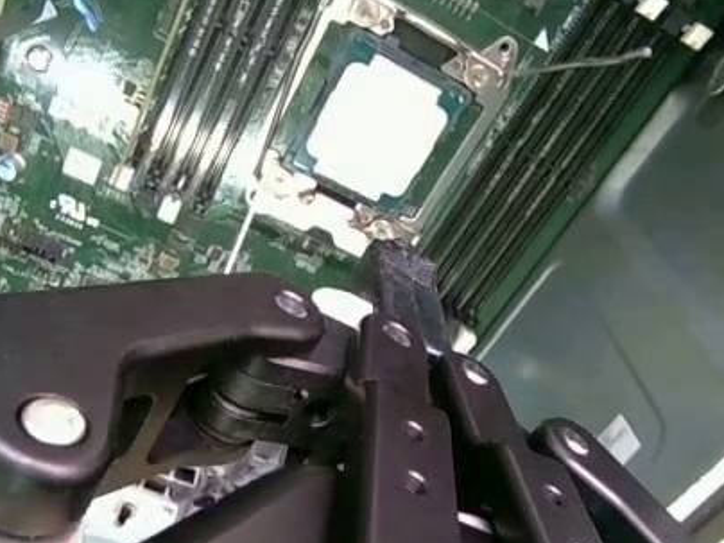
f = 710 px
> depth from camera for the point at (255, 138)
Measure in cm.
27.5 cm
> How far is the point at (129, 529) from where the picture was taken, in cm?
26.3 cm
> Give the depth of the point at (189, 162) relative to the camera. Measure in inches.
10.9 in
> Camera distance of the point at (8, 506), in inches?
2.6 in
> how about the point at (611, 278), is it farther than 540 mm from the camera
no
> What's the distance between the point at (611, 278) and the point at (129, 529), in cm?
20.4 cm
